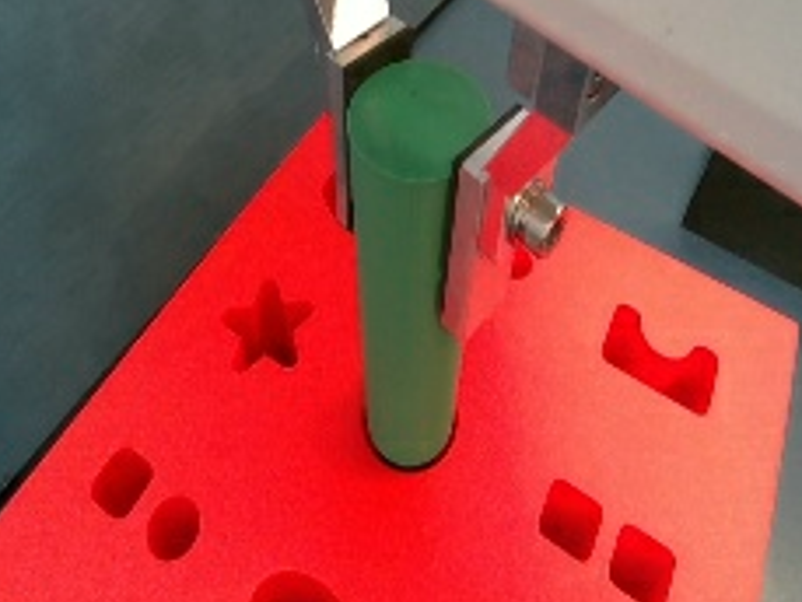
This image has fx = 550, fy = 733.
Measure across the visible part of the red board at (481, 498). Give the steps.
Physical size ≈ 24.7 cm
Edge pixels: (65, 434), (764, 543)
Size in pixels = sqrt((764 - 65)^2 + (543 - 434)^2) = 707 px
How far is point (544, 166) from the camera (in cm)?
10.6
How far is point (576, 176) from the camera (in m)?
0.34
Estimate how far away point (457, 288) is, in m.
0.13
